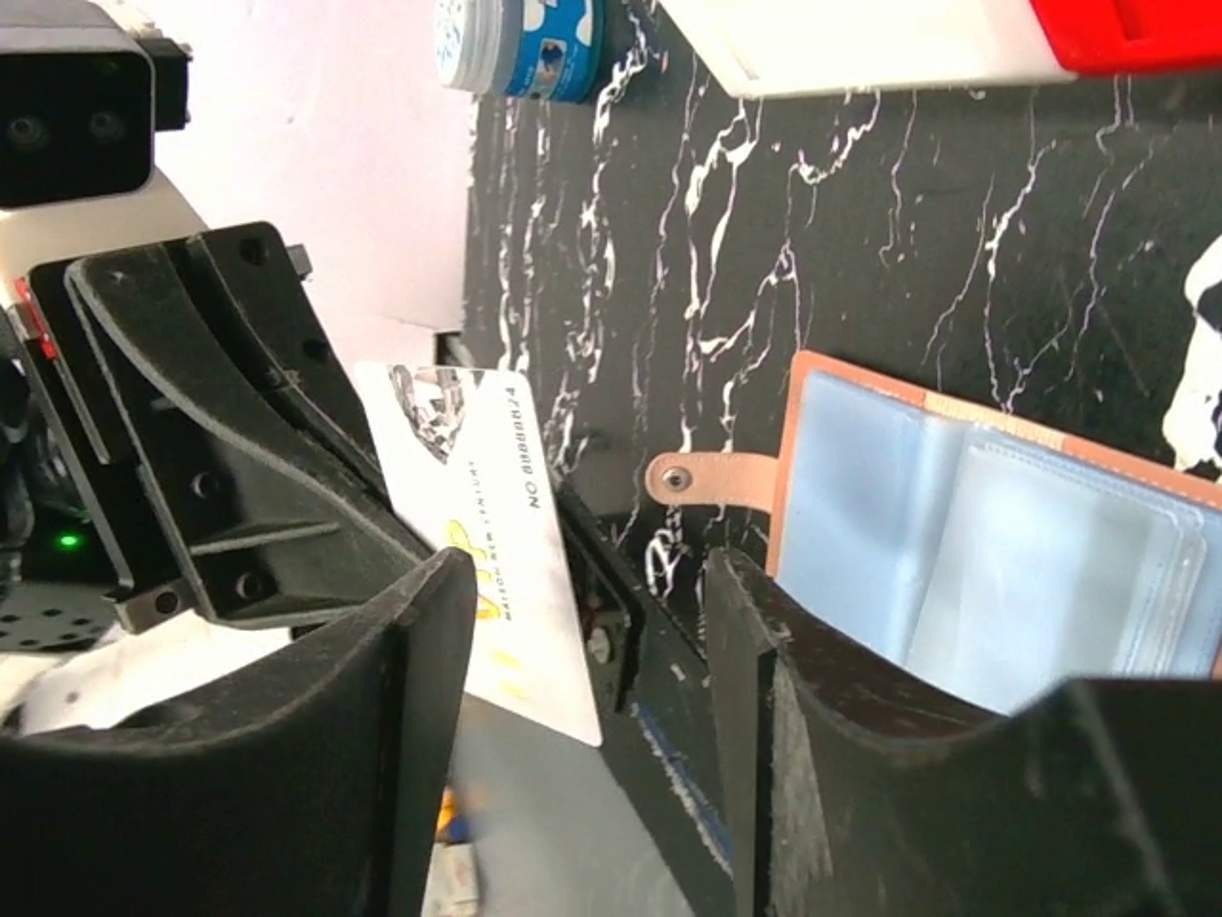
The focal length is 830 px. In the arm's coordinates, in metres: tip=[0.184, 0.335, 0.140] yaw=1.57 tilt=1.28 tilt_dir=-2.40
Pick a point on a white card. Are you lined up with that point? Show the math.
White card: at (455, 425)
Going straight down, the gripper lands at: (1025, 522)
Gap right in the image ≈ -0.028 m
Gap up in the image ≈ 0.025 m
Image right, in the arm's axes = (cos(yaw), sin(yaw)) = (cos(1.57), sin(1.57)) = (0.001, 1.000)
Image up, in the arm's axes = (-sin(yaw), cos(yaw)) = (-1.000, 0.001)
Move = gap right * image right + gap up * image up = -0.028 * (0.001, 1.000) + 0.025 * (-1.000, 0.001) = (-0.025, -0.028) m
Goal = tip + move = (0.184, 0.335) + (-0.025, -0.028) = (0.159, 0.307) m
Distance to move = sqrt((-0.025)^2 + (-0.028)^2) = 0.038 m
Lined up (within 0.02 m)? 0.038 >= 0.02, so no
